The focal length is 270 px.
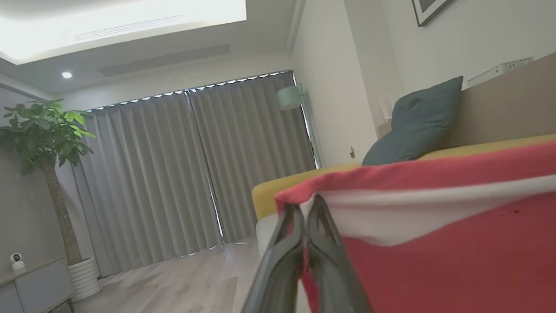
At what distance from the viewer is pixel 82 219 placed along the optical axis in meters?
3.308

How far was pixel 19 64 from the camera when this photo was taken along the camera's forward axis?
2.637m

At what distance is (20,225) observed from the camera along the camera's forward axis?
243.5 centimetres

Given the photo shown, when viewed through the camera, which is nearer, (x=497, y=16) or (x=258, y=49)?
(x=497, y=16)

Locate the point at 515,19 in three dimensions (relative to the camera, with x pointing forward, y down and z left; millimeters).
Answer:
(951, -537, -914)

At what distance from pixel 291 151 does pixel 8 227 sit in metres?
2.910

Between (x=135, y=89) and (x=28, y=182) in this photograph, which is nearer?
(x=28, y=182)

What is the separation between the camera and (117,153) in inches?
137.51

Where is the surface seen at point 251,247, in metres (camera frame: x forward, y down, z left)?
(2.932, 1.019, 0.298)

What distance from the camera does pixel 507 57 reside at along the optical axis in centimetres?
100.9

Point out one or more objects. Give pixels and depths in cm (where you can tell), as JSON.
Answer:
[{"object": "garment", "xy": [498, 276]}, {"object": "potted plant", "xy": [44, 146], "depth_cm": 261.3}, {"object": "low cabinet", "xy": [6, 304]}]

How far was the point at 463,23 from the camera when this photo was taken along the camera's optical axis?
3.939 feet

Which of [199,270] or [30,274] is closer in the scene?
[30,274]

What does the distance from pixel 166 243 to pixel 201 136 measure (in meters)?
1.432

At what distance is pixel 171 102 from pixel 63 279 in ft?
7.325

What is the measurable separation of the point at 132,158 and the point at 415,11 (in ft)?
11.121

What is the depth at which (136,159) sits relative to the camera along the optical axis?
3495 mm

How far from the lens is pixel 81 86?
3486 mm
